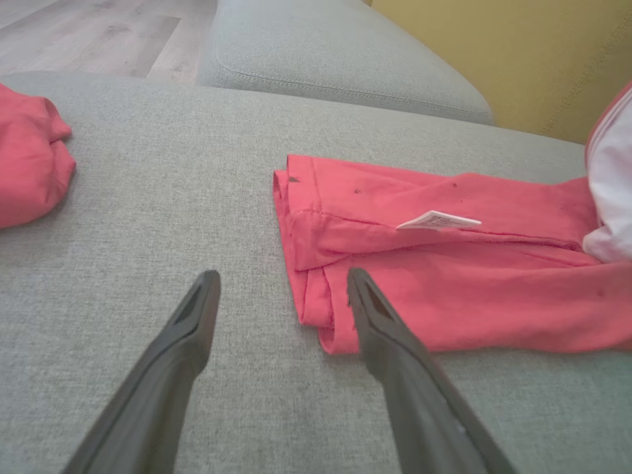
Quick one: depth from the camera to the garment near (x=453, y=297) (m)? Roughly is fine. 0.17 m from the camera.
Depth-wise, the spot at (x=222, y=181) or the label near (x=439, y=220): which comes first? The label near (x=439, y=220) is closest.
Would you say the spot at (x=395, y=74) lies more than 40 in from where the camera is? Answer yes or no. no
